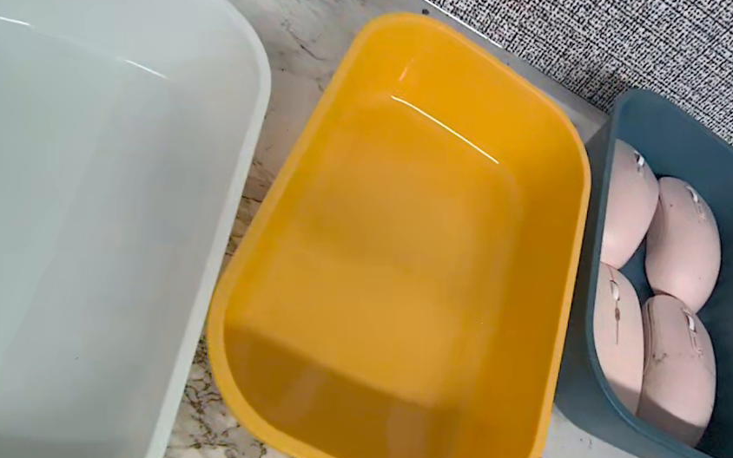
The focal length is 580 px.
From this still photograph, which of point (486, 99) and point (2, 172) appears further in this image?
point (486, 99)

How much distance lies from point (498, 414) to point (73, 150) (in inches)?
9.55

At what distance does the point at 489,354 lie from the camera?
332mm

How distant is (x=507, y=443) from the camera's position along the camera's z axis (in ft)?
0.908

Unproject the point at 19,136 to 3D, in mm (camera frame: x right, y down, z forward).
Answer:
(-157, -40, 304)

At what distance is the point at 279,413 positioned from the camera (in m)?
0.292

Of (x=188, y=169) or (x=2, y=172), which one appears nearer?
(x=2, y=172)

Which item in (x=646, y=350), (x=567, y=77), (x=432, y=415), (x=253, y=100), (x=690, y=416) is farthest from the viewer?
(x=567, y=77)

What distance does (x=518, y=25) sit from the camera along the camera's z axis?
0.462 m

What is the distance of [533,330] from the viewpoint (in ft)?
1.005

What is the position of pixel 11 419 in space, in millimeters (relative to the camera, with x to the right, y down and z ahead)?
(-138, 72, 262)

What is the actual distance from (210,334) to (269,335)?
0.236 feet

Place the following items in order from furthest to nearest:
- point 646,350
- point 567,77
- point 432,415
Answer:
point 567,77 > point 646,350 > point 432,415

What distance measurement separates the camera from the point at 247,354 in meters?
0.297

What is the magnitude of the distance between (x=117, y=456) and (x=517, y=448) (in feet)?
0.570

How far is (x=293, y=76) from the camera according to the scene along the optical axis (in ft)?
1.219

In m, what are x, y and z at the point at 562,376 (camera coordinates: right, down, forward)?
(0.114, 0.080, 0.320)

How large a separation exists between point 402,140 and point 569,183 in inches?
4.29

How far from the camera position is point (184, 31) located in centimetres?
31.1

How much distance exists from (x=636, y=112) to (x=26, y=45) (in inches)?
14.54

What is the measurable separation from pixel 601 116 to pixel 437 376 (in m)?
0.279

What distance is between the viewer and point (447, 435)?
1.029ft

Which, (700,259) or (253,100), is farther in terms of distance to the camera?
(700,259)
